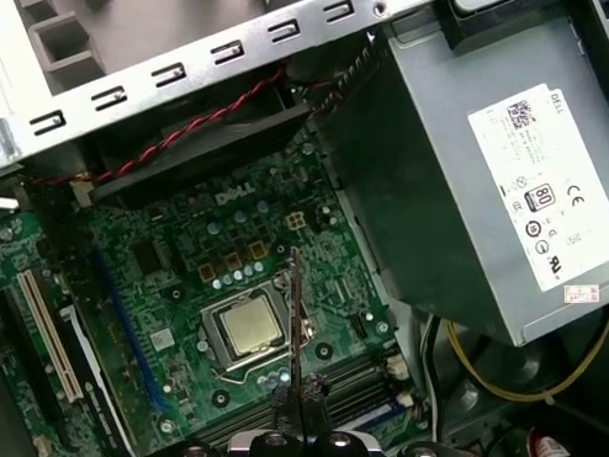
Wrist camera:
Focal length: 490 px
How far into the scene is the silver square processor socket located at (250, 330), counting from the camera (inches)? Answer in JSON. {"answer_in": 12.6}
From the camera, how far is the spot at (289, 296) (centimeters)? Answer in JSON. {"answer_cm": 32.4}
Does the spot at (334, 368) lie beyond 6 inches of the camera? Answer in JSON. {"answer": true}
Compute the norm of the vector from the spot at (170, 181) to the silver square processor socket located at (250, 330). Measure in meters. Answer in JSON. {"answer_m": 0.136}
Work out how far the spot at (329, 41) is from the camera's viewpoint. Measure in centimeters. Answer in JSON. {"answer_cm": 17.7}
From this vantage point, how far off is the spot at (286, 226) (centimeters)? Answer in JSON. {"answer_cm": 32.9}
